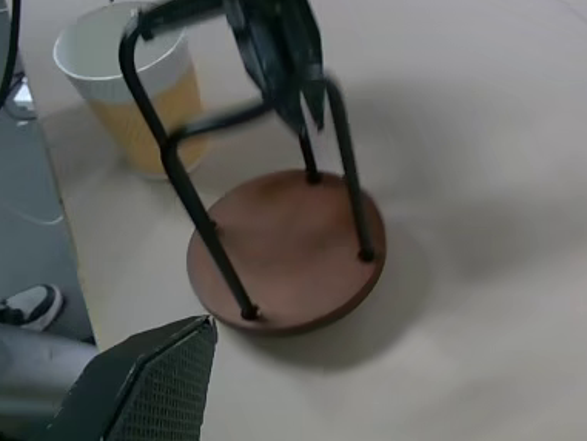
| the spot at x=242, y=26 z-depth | 0.273 meters |
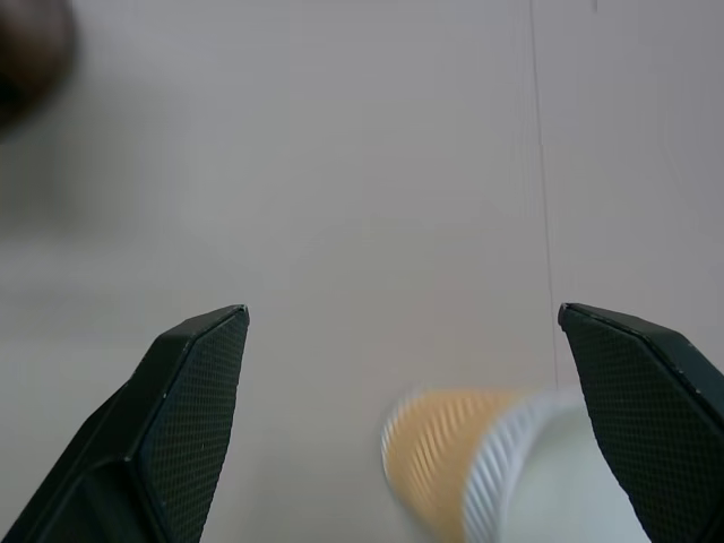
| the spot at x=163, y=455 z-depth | 0.062 meters |
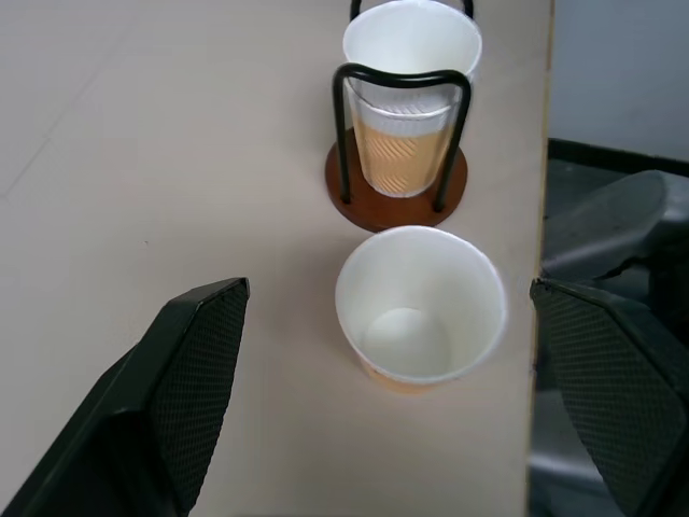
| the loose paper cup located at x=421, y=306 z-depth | 0.264 meters |
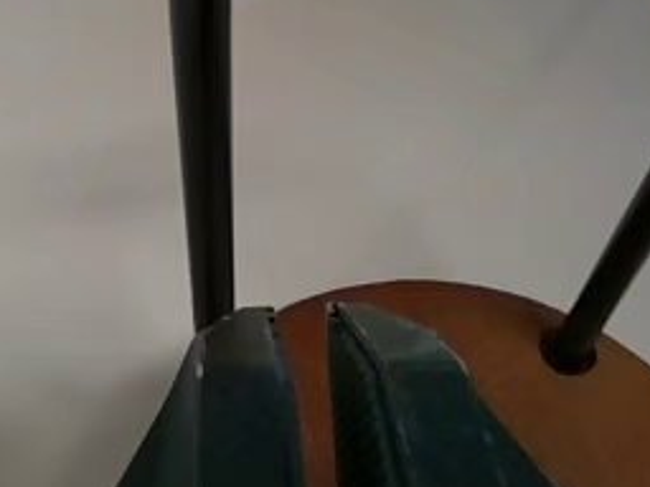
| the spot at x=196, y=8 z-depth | 0.093 meters |
